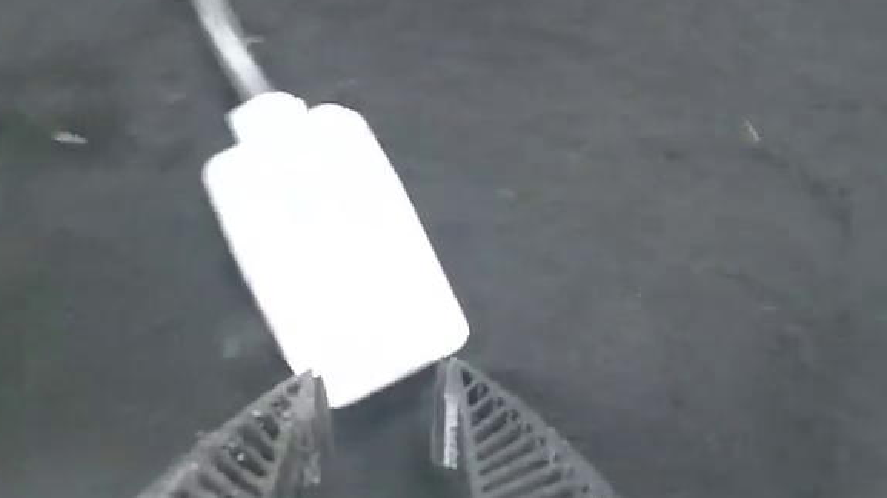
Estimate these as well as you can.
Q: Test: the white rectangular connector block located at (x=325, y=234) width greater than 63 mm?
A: No
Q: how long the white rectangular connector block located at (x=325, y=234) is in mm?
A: Around 62 mm
